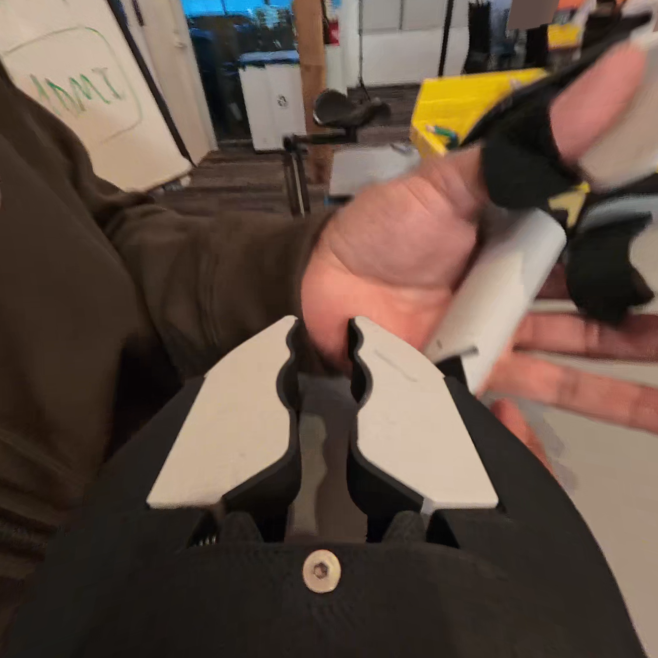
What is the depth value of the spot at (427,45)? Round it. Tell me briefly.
The camera sees the spot at (427,45) at a depth of 514 centimeters.
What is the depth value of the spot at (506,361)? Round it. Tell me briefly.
The camera sees the spot at (506,361) at a depth of 14 centimeters.
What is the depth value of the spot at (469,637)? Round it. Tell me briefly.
The camera sees the spot at (469,637) at a depth of 4 centimeters.
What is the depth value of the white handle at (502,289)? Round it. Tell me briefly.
The camera sees the white handle at (502,289) at a depth of 13 centimeters.
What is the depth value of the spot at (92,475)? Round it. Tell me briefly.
The camera sees the spot at (92,475) at a depth of 16 centimeters.
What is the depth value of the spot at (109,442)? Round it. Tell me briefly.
The camera sees the spot at (109,442) at a depth of 17 centimeters.
